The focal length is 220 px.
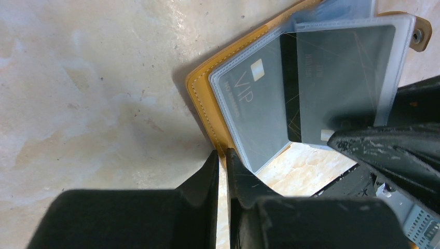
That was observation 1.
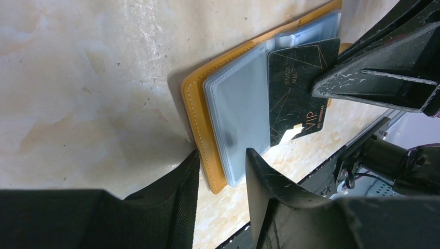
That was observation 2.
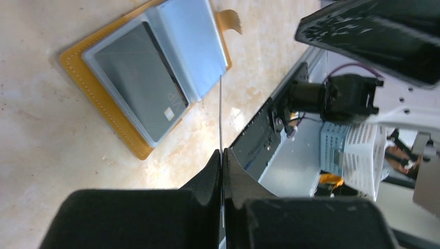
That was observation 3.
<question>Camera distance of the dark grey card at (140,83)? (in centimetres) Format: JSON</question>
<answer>{"result_cm": 17.7}</answer>
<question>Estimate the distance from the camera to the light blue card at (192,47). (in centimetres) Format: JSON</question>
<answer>{"result_cm": 21.4}</answer>
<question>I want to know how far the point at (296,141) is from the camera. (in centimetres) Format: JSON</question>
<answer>{"result_cm": 57.4}</answer>
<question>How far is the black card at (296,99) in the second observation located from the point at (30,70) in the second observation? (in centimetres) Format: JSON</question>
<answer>{"result_cm": 15.7}</answer>
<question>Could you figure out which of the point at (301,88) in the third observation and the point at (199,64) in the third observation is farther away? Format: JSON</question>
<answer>{"result": "point at (301,88) in the third observation"}</answer>
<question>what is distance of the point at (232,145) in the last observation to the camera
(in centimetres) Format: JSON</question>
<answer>{"result_cm": 33.1}</answer>
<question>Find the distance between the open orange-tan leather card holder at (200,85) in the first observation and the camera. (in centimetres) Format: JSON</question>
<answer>{"result_cm": 11.6}</answer>
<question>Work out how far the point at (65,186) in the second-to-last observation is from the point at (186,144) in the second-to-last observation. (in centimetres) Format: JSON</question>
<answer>{"result_cm": 6.6}</answer>
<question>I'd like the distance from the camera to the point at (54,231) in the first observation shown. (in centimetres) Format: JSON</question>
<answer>{"result_cm": 3.0}</answer>
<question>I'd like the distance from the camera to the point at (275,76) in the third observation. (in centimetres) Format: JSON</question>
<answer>{"result_cm": 40.9}</answer>
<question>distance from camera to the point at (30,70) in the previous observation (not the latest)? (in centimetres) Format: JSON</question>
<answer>{"result_cm": 8.0}</answer>
